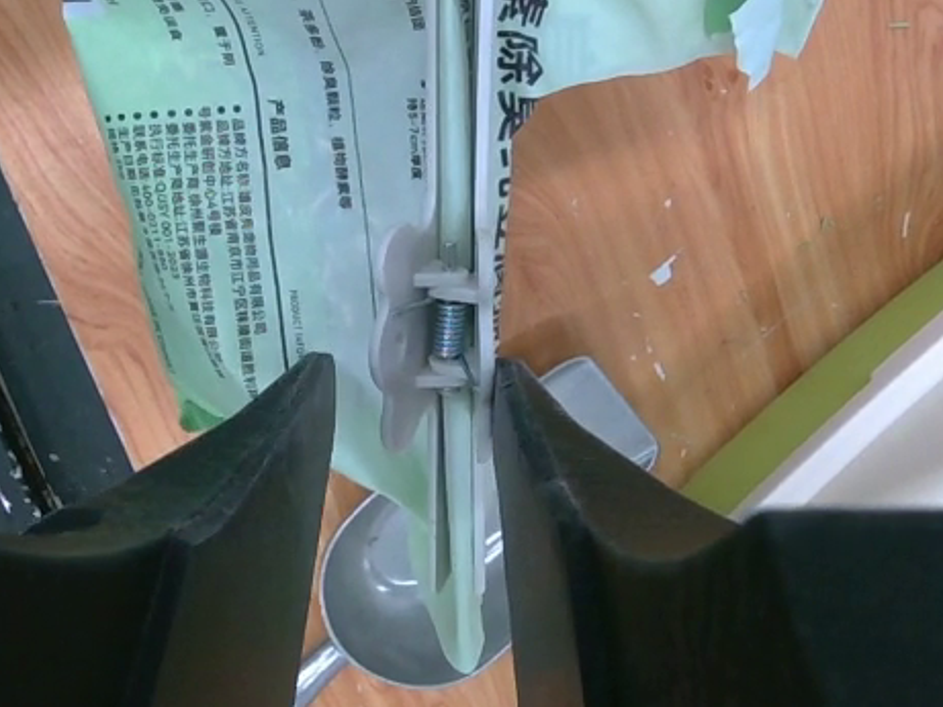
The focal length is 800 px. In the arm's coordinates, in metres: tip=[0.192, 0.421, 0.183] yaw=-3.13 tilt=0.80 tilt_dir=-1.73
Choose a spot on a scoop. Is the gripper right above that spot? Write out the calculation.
Scoop: at (377, 620)
Spot straight below the gripper: (411, 377)
Gap right in the picture ≈ 0.005 m, ignoring height (the point only appears left of the landing spot because of the viewpoint)
Gap up in the picture ≈ -0.127 m
Picture right, in the arm's axes = (cos(yaw), sin(yaw)) = (cos(-3.13), sin(-3.13)) = (-1.000, -0.012)
Picture up, in the arm's axes = (-sin(yaw), cos(yaw)) = (0.012, -1.000)
Move = gap right * picture right + gap up * picture up = 0.005 * (-1.000, -0.012) + (-0.127) * (0.012, -1.000) = (-0.007, 0.127) m
Target = tip + move = (0.192, 0.421) + (-0.007, 0.127) = (0.185, 0.548) m
Length of the move = sqrt((-0.007)^2 + 0.127^2) = 0.127 m
Lined up (within 0.02 m)? 0.127 >= 0.02, so no
